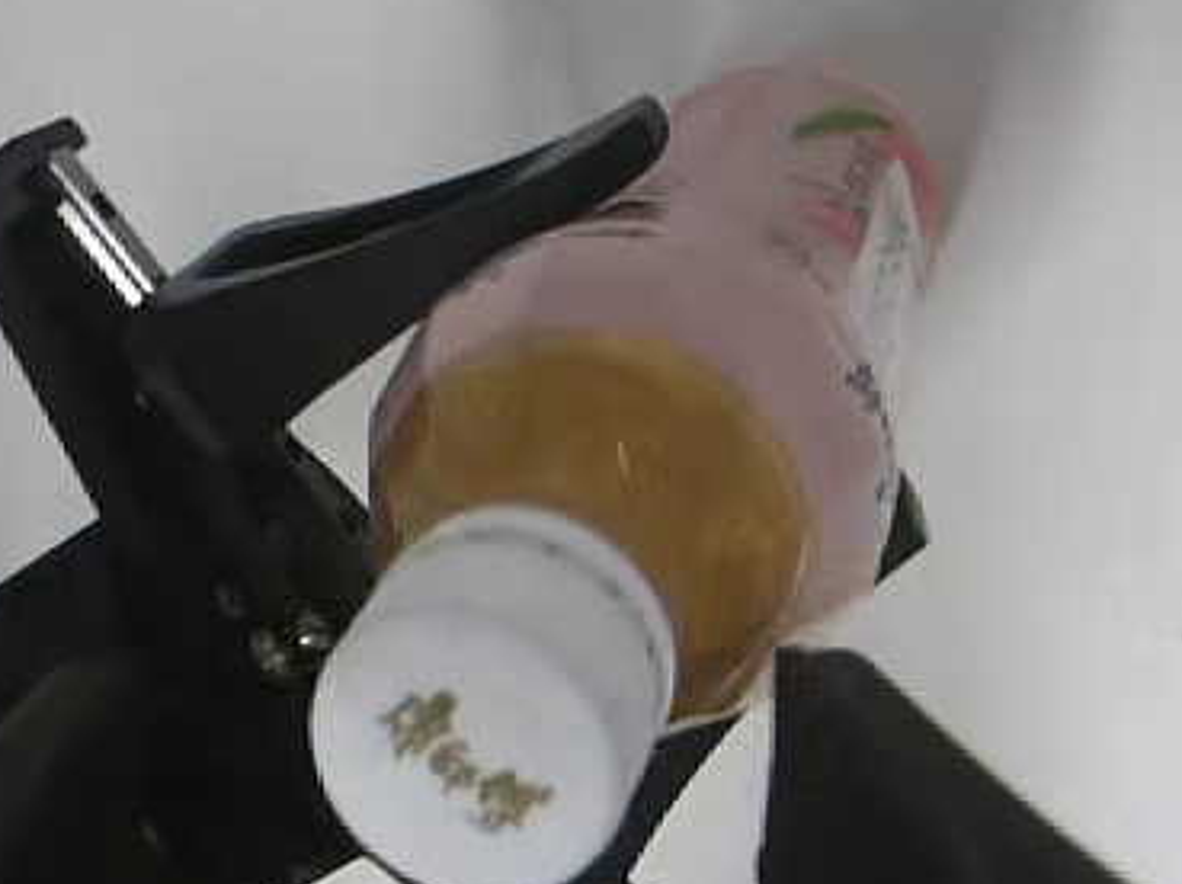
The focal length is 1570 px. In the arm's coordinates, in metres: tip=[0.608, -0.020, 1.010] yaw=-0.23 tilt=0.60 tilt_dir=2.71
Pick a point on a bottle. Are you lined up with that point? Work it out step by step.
Bottle: at (719, 411)
Where the gripper would land if it went straight down: (456, 765)
Offset right in the picture ≈ 0.005 m
Offset up in the picture ≈ 0.021 m
Picture right, in the arm's axes = (cos(yaw), sin(yaw)) = (cos(-0.23), sin(-0.23)) = (0.974, -0.228)
Picture up, in the arm's axes = (-sin(yaw), cos(yaw)) = (0.228, 0.974)
Move = offset right × picture right + offset up × picture up = 0.005 × (0.974, -0.228) + 0.021 × (0.228, 0.974) = (0.010, 0.019) m
Goal = tip + move = (0.608, -0.020) + (0.010, 0.019) = (0.618, -0.001) m
Length of the move = √(0.010² + 0.019²) = 0.021 m
Lined up (within 0.02 m)? 0.021 ≥ 0.02, so no
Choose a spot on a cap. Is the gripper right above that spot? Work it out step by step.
Cap: at (498, 699)
Where the gripper would land if it went straight down: (456, 765)
Offset right in the picture ≈ 0.008 m
Offset up in the picture ≈ 0.011 m
Picture right, in the arm's axes = (cos(yaw), sin(yaw)) = (cos(-0.23), sin(-0.23)) = (0.974, -0.228)
Picture up, in the arm's axes = (-sin(yaw), cos(yaw)) = (0.228, 0.974)
Move = offset right × picture right + offset up × picture up = 0.008 × (0.974, -0.228) + 0.011 × (0.228, 0.974) = (0.010, 0.009) m
Goal = tip + move = (0.608, -0.020) + (0.010, 0.009) = (0.618, -0.011) m
Length of the move = √(0.010² + 0.009²) = 0.013 m
Lined up (within 0.02 m)? 0.013 < 0.02, so yes
